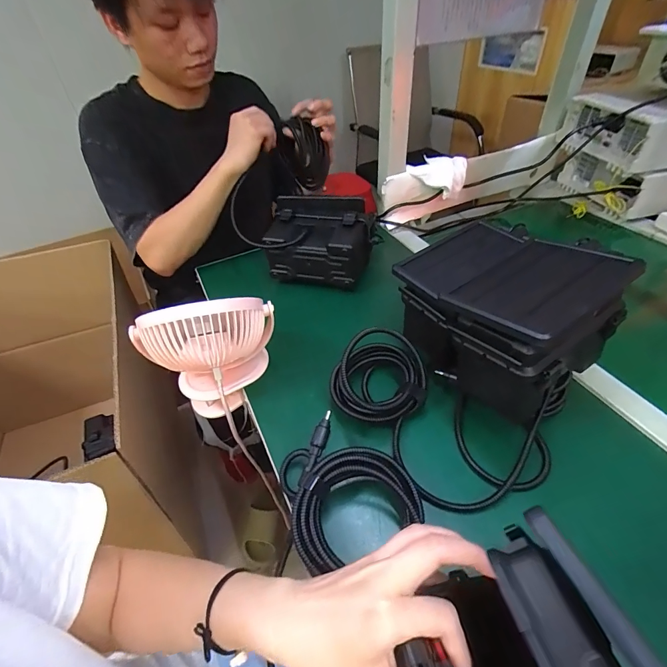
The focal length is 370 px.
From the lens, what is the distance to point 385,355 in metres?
0.496

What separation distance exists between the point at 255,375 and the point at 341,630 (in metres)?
0.343

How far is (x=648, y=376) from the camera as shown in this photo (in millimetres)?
635

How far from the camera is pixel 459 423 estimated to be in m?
0.450

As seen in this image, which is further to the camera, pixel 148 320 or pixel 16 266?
pixel 16 266

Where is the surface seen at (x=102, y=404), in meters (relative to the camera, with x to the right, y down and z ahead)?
(-0.667, 0.205, 1.071)

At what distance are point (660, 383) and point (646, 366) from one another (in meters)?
0.035

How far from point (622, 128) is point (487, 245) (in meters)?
0.507

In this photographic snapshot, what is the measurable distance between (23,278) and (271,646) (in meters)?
0.934

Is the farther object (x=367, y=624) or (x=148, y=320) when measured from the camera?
(x=148, y=320)

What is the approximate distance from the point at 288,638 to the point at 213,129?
2.858 ft

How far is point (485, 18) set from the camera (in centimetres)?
73.3

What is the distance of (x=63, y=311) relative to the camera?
90.2 cm

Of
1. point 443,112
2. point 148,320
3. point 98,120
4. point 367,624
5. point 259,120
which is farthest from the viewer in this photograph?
point 443,112

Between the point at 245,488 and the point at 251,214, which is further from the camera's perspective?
the point at 245,488

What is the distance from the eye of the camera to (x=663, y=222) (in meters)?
0.734

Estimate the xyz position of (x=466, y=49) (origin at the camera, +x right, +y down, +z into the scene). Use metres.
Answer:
(0.631, -1.342, 1.750)

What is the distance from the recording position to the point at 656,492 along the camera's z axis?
1.303 feet

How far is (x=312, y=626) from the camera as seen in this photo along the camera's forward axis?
244 mm

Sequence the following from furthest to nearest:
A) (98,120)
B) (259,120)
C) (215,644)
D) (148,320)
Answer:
(98,120)
(259,120)
(148,320)
(215,644)

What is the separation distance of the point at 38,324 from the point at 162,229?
0.496 meters

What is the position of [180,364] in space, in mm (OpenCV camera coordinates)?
(-182, 37, 440)

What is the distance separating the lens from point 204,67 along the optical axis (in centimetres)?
65.3
